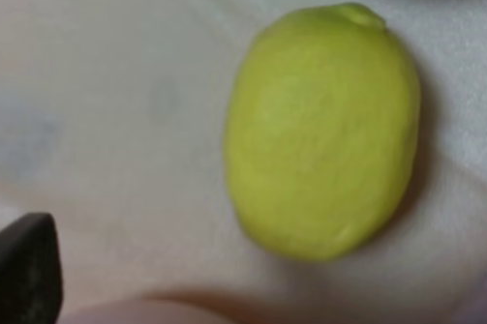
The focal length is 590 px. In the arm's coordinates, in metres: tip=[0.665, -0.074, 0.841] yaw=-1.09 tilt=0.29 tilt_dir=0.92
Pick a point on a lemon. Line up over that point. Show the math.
Lemon: pixel (321, 130)
Going straight down, the gripper lands at: (289, 191)
Gap right in the picture ≈ 0.008 m
Gap up in the picture ≈ 0.017 m
Picture right, in the arm's axes = (cos(yaw), sin(yaw)) = (cos(-1.09), sin(-1.09)) = (0.462, -0.887)
Picture up, in the arm's axes = (-sin(yaw), cos(yaw)) = (0.887, 0.462)
Move = gap right × picture right + gap up × picture up = 0.008 × (0.462, -0.887) + 0.017 × (0.887, 0.462) = (0.019, 0.001) m
Target = tip + move = (0.665, -0.074) + (0.019, 0.001) = (0.684, -0.073) m
Distance to move = √(0.019² + 0.001²) = 0.019 m
Lined up to begin with (within 0.02 m)? 0.019 < 0.02, so yes
